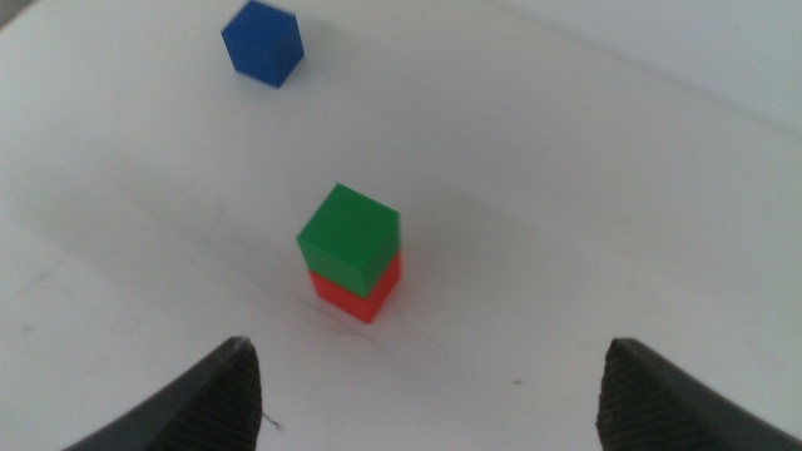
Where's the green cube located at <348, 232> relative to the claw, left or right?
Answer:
Left
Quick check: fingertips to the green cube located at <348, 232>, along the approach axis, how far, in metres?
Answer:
Around 0.237 m
